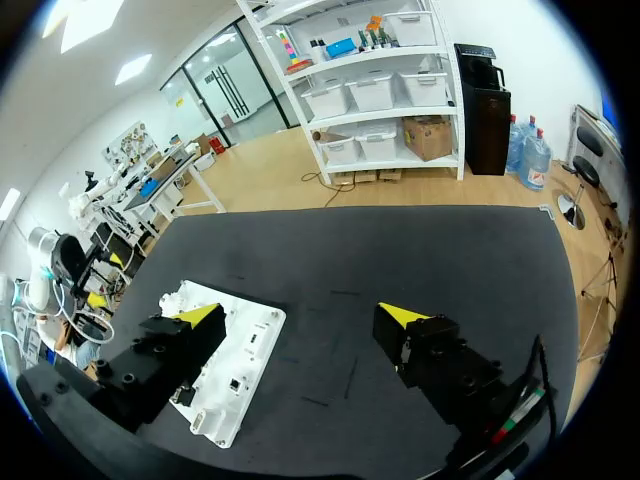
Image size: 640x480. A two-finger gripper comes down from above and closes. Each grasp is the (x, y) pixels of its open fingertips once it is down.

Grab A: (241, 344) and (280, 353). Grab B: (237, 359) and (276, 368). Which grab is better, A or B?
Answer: A

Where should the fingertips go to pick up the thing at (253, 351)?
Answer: [[256, 365], [268, 318]]

